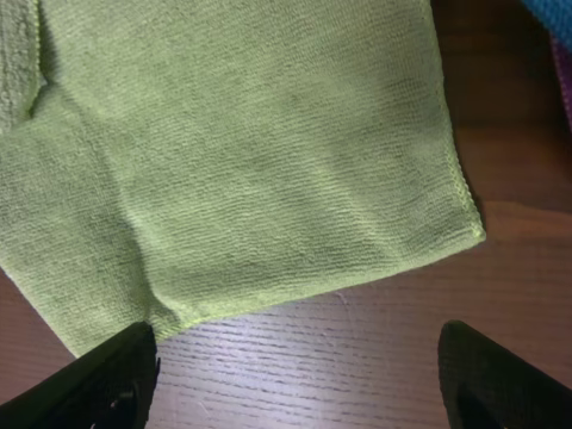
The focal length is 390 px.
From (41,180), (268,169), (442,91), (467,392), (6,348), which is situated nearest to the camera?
(467,392)

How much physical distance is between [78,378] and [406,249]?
12.2cm

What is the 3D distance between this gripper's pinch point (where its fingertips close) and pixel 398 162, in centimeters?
8.6

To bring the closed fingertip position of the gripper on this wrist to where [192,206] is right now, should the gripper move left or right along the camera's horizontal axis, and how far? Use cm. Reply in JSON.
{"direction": "left", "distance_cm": 4.4}

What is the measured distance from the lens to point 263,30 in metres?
0.136

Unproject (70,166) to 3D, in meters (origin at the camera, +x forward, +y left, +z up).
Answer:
(0.184, 0.102, 0.023)

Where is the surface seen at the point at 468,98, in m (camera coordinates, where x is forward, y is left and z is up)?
(0.148, -0.071, 0.045)

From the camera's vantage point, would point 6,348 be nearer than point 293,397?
No

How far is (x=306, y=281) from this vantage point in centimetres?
16.6

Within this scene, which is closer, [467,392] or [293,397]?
[467,392]

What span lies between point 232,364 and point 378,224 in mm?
102

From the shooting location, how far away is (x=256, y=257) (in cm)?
17.5

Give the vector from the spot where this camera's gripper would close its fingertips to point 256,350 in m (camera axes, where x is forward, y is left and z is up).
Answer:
(0.093, 0.015, -0.032)

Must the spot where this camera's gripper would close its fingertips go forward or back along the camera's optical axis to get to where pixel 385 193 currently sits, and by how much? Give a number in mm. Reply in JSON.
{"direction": "forward", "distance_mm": 56}

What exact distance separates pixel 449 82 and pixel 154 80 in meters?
0.118

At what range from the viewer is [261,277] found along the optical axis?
17.2 centimetres

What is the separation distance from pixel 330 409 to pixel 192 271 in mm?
94

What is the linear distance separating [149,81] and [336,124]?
0.078 meters

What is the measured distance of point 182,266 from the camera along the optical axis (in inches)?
7.36

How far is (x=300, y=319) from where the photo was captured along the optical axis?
0.181 m

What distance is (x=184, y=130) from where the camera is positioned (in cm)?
16.5

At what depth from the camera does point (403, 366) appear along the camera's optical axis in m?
0.173

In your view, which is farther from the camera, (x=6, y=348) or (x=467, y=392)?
(x=6, y=348)

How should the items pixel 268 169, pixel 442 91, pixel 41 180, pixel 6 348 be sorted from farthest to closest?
pixel 6 348 → pixel 41 180 → pixel 268 169 → pixel 442 91

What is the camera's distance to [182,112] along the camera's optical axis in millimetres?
161

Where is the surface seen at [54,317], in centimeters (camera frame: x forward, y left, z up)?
(19.0, 11.4, -5.1)
